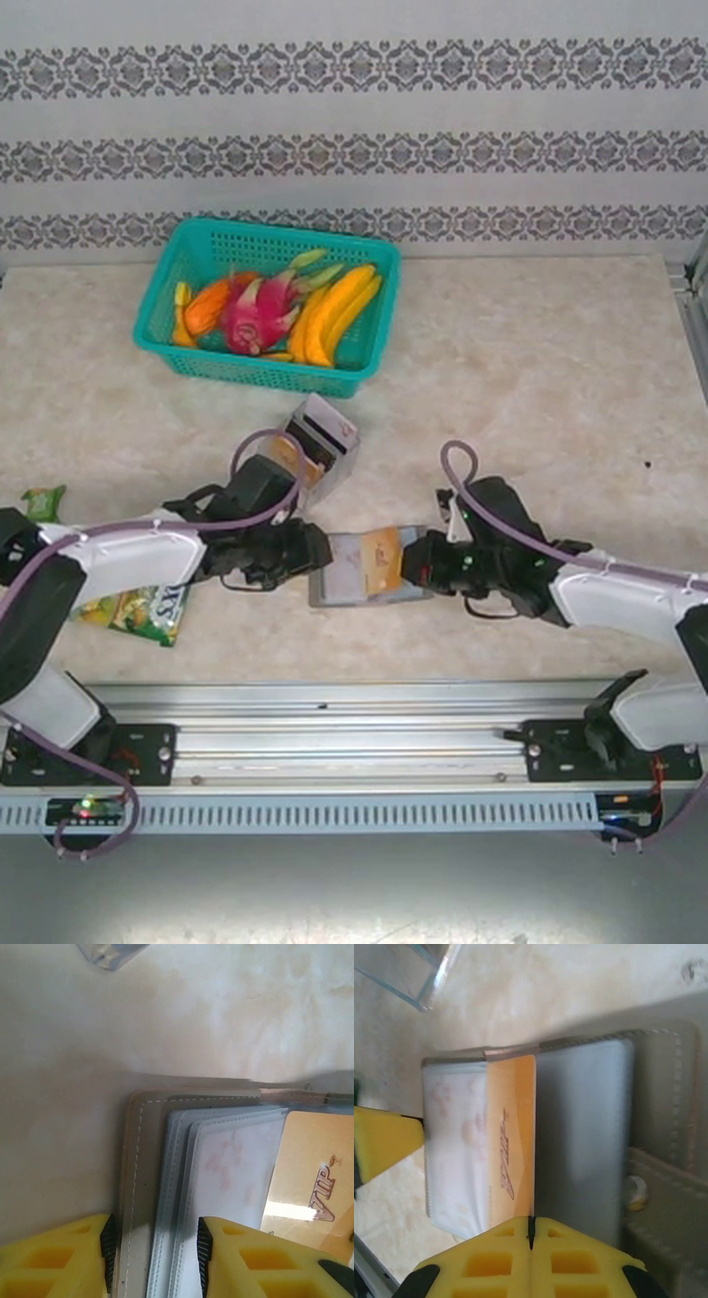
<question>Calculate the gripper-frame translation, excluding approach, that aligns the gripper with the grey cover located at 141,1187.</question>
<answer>left: 0.2 inches and up: 0.5 inches</answer>
